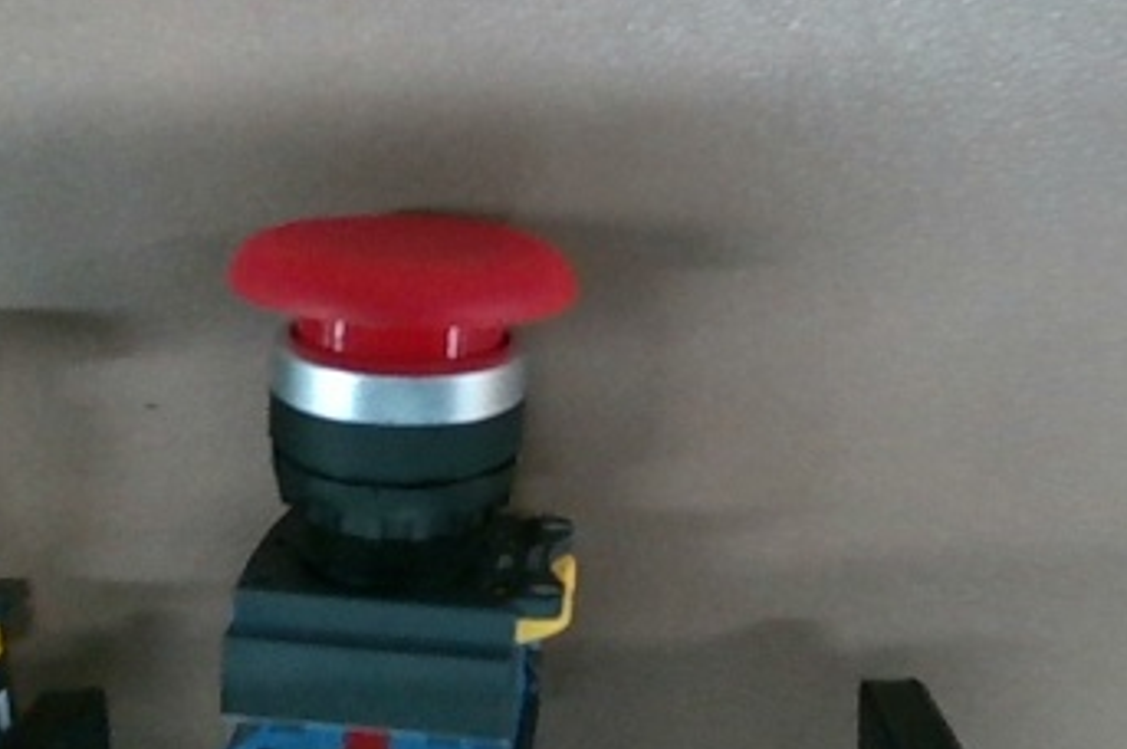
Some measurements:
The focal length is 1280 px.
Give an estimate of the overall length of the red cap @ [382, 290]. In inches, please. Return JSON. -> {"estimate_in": 1.5}
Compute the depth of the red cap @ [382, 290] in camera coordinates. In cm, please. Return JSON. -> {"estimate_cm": 14.1}
